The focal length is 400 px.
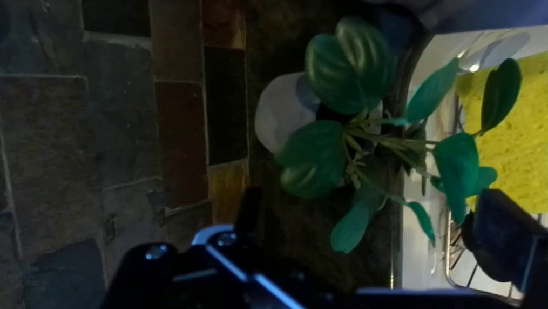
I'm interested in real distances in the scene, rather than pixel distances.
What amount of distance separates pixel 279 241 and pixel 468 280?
180 millimetres

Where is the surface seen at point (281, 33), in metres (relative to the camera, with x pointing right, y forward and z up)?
(0.006, 0.337, 0.103)

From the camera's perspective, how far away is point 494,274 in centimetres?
34.6

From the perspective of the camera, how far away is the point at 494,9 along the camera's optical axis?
0.723ft

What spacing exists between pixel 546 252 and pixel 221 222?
0.282 metres

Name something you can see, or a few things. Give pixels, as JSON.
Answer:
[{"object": "toy plant", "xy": [391, 140]}]

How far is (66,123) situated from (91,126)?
15mm

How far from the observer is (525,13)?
21.2 centimetres

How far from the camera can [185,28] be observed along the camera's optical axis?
310mm

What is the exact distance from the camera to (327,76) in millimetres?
210

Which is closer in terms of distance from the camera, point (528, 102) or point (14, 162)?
point (14, 162)

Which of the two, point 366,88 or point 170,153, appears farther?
point 170,153

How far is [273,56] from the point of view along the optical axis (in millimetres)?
346

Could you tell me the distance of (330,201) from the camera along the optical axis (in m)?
0.330

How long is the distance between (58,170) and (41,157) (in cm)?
1.2

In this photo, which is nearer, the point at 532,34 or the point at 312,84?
the point at 312,84

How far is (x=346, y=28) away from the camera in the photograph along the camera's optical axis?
21.0 centimetres

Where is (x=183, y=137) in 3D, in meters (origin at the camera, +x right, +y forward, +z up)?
(-0.071, 0.316, 0.013)
